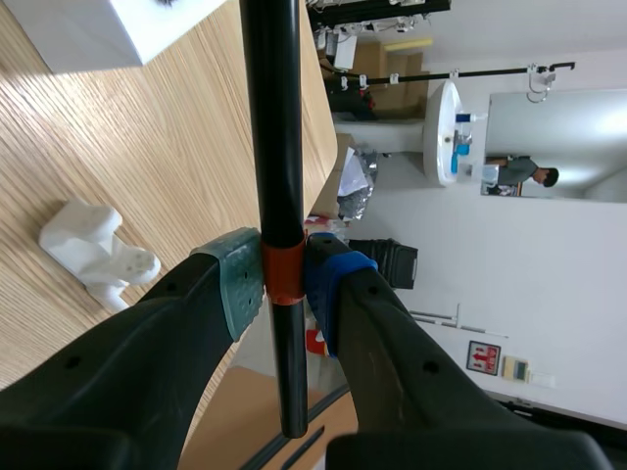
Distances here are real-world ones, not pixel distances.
(1) Distance from the point at (9,282) to the point at (239,52)? A rough figure will do.
Solution: A straight line from the point at (239,52) to the point at (9,282) would be 0.3 meters long.
(2) The point at (380,257) to the point at (526,274), how far? A rough figure will do.
Solution: The segment joining the point at (380,257) and the point at (526,274) has a length of 0.9 meters.
(3) Checking: how far is the point at (9,282) from my camera right now? A rough figure will do.
Solution: In this image, the depth of the point at (9,282) is roughly 0.2 meters.
(4) i need the depth for the point at (593,140)
A rough figure will do.
Solution: The estimated depth of the point at (593,140) from the camera is 2.1 meters.
(5) how far past the point at (239,52) is the point at (526,274), depth-wise
A rough figure will do.
Solution: From the viewpoint, the point at (526,274) is farther than the point at (239,52) by approximately 1.8 meters.
(6) The point at (536,183) or the point at (41,274), which one's closer?
Solution: Of the point at (41,274) and the point at (536,183), nearest the camera position is the point at (41,274).
(7) In the actual world, the point at (41,274) is how far from the point at (536,183)? A rough figure will do.
Solution: The estimated distance from the point at (536,183) to the point at (41,274) is 2.4 meters.
(8) From this vantage point, how far off is the point at (380,257)? A rough figure will do.
Solution: In this image, the depth of the point at (380,257) is roughly 2.2 meters.
